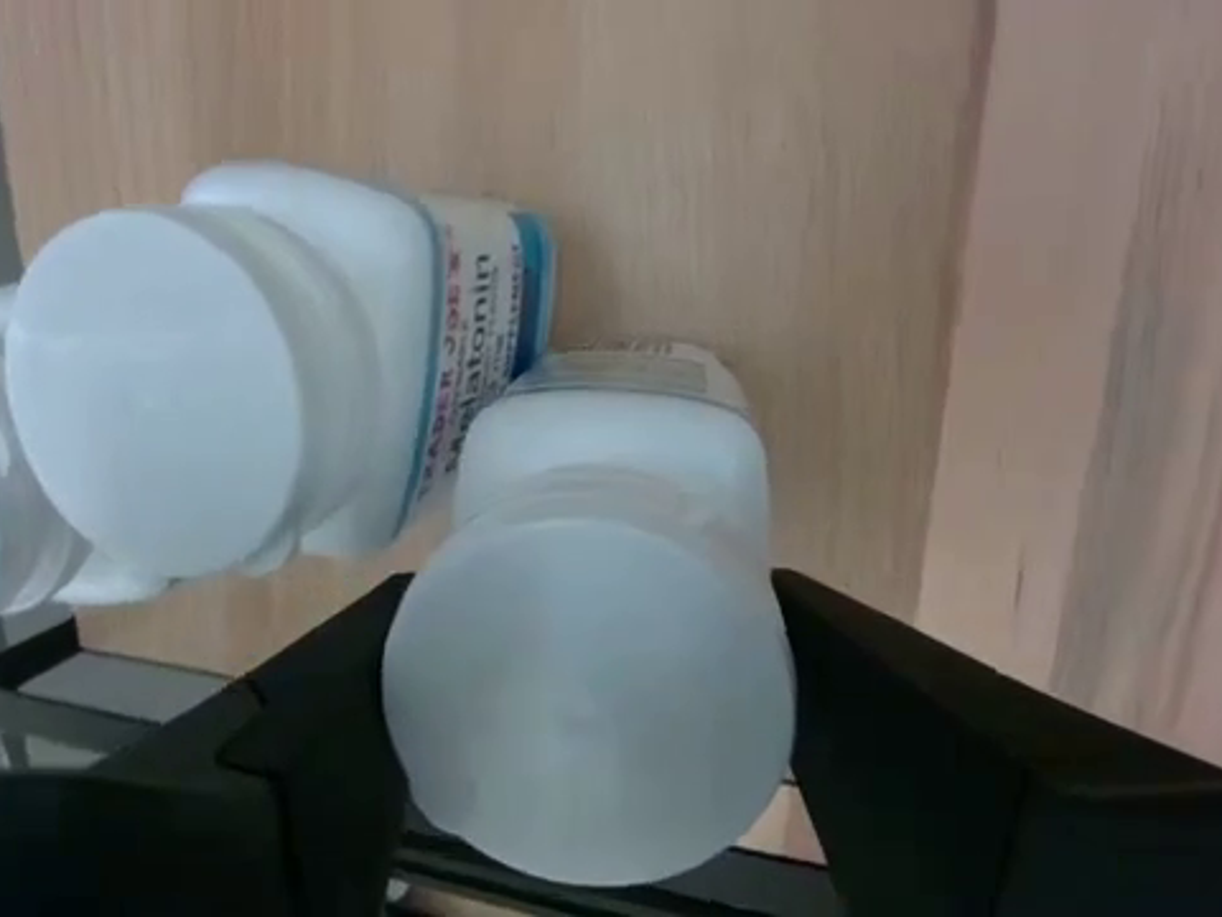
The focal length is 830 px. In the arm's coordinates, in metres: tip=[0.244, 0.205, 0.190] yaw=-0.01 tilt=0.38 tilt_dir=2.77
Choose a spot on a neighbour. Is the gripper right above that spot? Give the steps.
Neighbour: at (243, 396)
Where the gripper would land: (590, 610)
Error right in the picture ≈ -0.028 m
Error up in the picture ≈ 0.032 m
Picture right, in the arm's axes = (cos(yaw), sin(yaw)) = (cos(-0.01), sin(-0.01)) = (1.000, -0.010)
Picture up, in the arm's axes = (-sin(yaw), cos(yaw)) = (0.010, 1.000)
Move = error right · picture right + error up · picture up = -0.028 · (1.000, -0.010) + 0.032 · (0.010, 1.000) = (-0.028, 0.032) m
Goal = tip + move = (0.244, 0.205) + (-0.028, 0.032) = (0.216, 0.237) m
Distance to move = √((-0.028)² + 0.032²) = 0.043 m
Lined up (within 0.02 m)? 0.043 ≥ 0.02, so no
